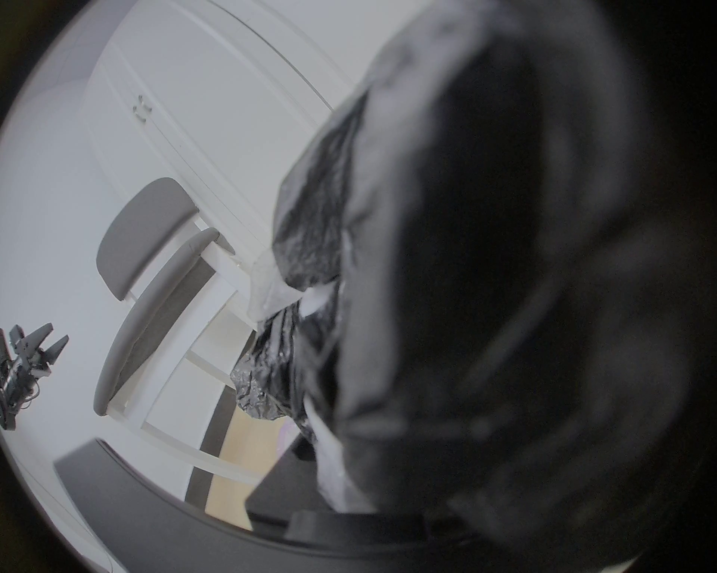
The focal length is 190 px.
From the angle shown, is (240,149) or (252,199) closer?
(240,149)

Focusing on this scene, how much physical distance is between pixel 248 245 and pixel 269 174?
0.789 feet

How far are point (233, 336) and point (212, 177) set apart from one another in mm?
792

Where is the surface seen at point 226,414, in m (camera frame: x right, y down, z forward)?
(-0.593, 0.575, 0.671)

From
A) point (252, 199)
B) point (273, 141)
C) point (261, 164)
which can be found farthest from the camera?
point (252, 199)

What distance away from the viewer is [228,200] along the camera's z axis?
18.92 inches

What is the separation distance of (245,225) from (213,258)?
37.4 cm

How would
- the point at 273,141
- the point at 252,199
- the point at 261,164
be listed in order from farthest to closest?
the point at 252,199
the point at 261,164
the point at 273,141

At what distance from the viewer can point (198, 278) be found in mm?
218

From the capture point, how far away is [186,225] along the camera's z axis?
0.469 meters

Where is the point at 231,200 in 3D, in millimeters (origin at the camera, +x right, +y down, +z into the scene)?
(-374, -254, 480)

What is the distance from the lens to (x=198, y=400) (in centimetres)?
60.8

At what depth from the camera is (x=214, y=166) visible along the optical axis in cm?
41.5

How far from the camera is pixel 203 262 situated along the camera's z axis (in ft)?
0.718

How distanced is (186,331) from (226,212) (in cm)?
44.6

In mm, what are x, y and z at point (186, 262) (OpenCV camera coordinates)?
(-212, -30, 189)

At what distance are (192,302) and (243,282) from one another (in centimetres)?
7.7

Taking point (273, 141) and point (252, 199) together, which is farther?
point (252, 199)

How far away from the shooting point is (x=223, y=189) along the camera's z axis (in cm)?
45.8

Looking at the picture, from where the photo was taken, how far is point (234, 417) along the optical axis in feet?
2.238

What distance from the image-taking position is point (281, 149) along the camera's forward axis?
40.1 cm

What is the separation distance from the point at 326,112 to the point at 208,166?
367 millimetres
